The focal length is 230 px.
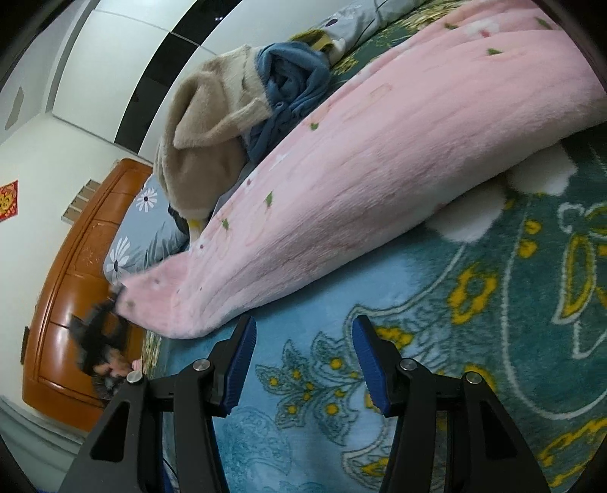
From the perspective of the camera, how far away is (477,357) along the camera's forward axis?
0.07 meters

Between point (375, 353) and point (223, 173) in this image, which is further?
point (223, 173)

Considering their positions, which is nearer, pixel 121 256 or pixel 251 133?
pixel 251 133

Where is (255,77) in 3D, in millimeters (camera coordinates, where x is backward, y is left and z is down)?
(-275, 73, -286)

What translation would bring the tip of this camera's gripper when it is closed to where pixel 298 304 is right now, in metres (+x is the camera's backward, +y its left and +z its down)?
(-0.041, 0.004, -0.004)

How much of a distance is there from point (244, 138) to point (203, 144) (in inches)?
3.10

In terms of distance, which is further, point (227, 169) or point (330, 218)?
point (227, 169)

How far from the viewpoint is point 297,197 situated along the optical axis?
0.13 meters

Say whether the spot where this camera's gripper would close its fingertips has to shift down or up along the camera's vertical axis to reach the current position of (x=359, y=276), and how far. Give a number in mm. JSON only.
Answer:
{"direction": "up", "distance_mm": 27}

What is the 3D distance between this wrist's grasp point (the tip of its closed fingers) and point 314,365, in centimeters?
3.2

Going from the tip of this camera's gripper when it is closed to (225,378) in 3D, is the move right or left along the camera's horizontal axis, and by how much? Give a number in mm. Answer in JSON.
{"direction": "left", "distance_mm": 29}

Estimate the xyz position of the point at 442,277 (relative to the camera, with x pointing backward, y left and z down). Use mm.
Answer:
(-97, -67, 8)

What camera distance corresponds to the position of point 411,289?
10.9cm

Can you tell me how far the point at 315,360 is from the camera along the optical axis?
138mm

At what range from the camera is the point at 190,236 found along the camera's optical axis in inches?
21.08

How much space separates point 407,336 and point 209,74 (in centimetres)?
45.2

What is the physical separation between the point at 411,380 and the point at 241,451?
18.6cm

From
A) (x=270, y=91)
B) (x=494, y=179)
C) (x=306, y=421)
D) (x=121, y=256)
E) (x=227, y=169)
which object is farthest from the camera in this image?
(x=121, y=256)

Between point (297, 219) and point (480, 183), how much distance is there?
0.329 feet

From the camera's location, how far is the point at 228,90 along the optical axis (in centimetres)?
30.4

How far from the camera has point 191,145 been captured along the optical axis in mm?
304

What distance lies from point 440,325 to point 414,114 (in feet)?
0.32

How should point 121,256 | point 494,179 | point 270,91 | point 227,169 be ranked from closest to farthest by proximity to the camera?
point 494,179 → point 270,91 → point 227,169 → point 121,256

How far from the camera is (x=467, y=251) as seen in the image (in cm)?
9.0

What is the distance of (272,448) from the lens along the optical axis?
13.2cm

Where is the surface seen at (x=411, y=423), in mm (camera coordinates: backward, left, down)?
(-49, -31, 47)

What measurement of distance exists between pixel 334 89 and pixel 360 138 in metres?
0.26
